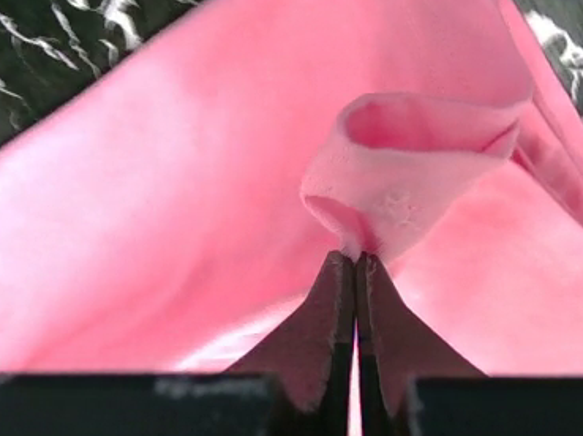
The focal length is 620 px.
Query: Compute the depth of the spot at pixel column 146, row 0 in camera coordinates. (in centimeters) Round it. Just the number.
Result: 19
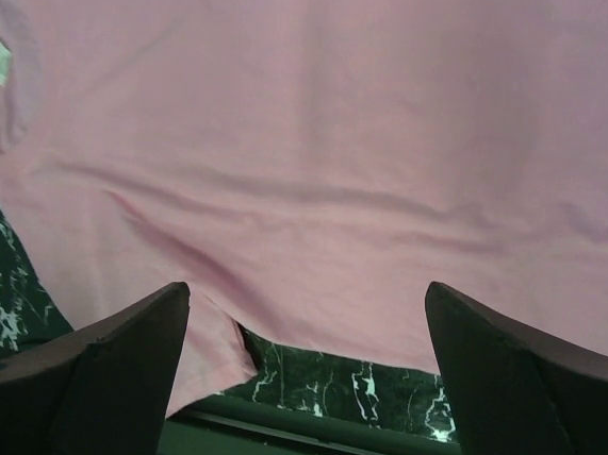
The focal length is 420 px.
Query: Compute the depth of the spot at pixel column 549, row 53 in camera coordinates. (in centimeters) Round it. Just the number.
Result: 25
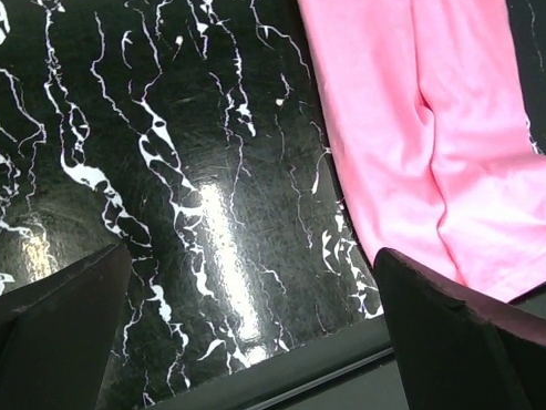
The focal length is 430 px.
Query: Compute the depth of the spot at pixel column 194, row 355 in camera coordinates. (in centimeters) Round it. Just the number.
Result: 33
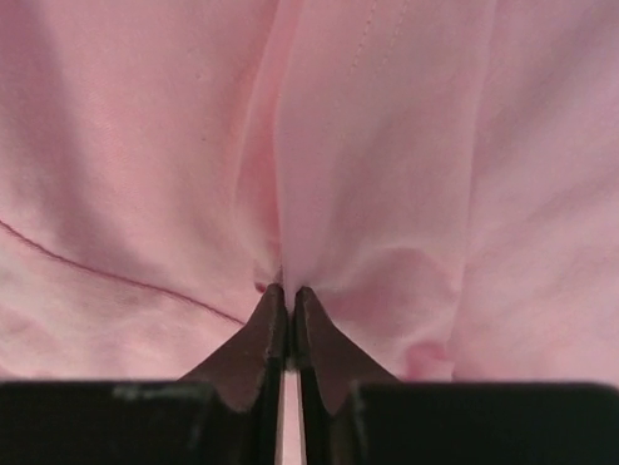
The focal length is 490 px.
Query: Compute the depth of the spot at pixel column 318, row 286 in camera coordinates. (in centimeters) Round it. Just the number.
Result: 15
